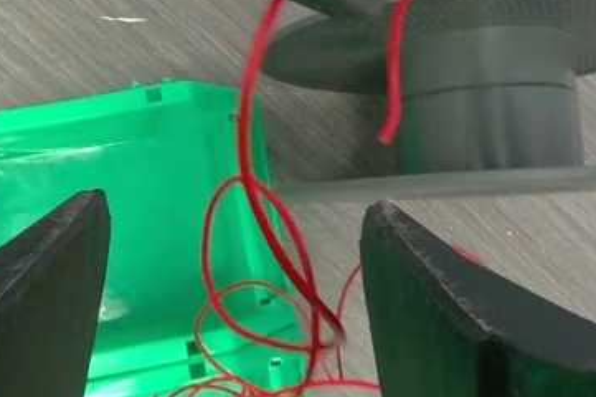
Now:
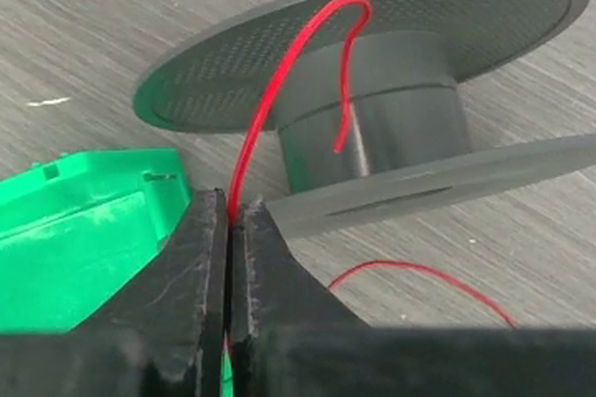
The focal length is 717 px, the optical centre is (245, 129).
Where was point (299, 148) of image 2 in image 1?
[418, 123]
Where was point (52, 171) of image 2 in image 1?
[154, 94]
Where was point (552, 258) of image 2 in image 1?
[576, 262]
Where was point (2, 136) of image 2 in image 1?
[70, 45]
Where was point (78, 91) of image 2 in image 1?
[156, 14]
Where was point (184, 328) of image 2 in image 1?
on the gripper
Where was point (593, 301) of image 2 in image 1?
out of view
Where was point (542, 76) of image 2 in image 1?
out of view
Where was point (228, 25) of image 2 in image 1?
out of view
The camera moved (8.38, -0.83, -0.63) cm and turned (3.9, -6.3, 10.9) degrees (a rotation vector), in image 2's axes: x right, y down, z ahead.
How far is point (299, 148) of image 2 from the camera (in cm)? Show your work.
Match in image 1: (418, 123)
Lens distortion: small
Corrected for the turn = (418, 123) rotated by (-3.9, 6.3, -10.9) degrees = (504, 131)
Disparity in x = 504 - 299 = 205 px
Pixels from centre = 504 - 245 = 259 px
Depth = (focal length · move right - pixels from centre · move ahead) / disparity = (717 · 8.38 - 259 · (-0.63)) / 205 = (6008.46 - (-163.17)) / 205 = 6171.63 / 205 = 30.1 cm
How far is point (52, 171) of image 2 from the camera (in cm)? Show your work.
Match in image 1: (154, 94)
Lens distortion: small
Corrected for the turn = (154, 94) rotated by (-3.9, 6.3, -10.9) degrees = (233, 153)
Disparity in x = 233 - 52 = 181 px
Pixels from centre = 233 - 245 = -12 px
Depth = (focal length · move right - pixels from centre · move ahead) / disparity = (717 · 8.38 - (-12) · (-0.63)) / 181 = (6008.46 - 7.56) / 181 = 6000.9 / 181 = 33.2 cm
